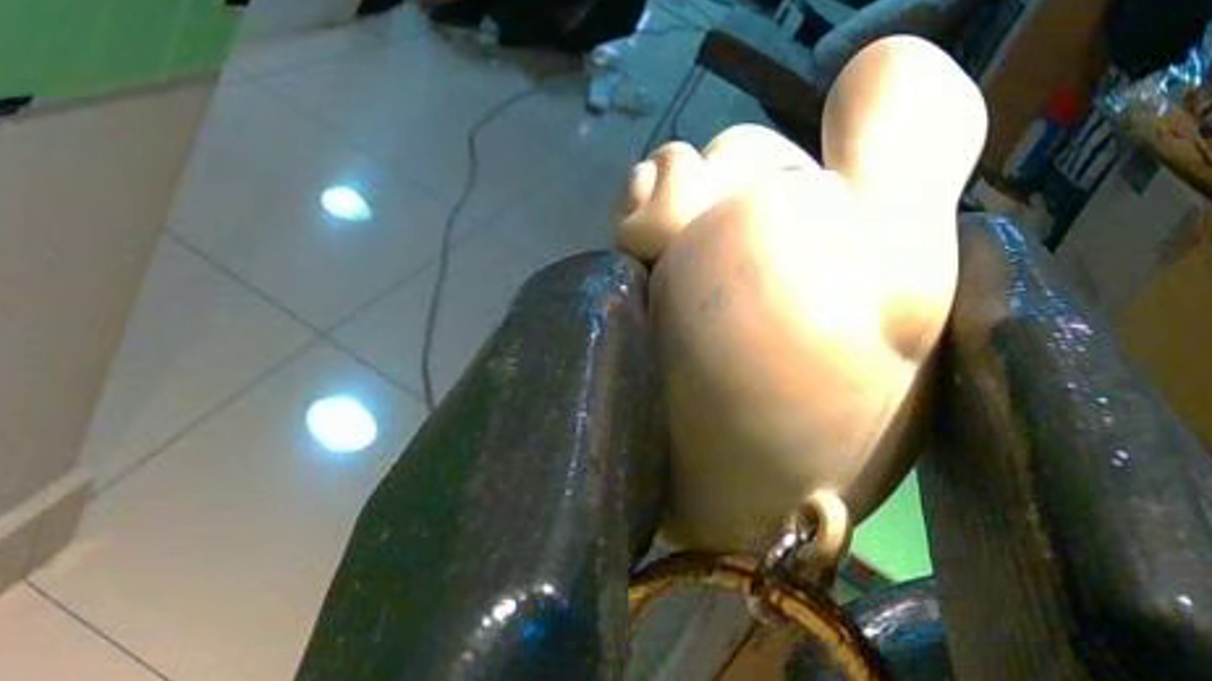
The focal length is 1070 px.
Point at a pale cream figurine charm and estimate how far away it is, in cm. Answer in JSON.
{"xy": [802, 286], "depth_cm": 8.1}
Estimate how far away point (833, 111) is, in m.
0.096
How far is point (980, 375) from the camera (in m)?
0.074
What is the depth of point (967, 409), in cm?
7.7
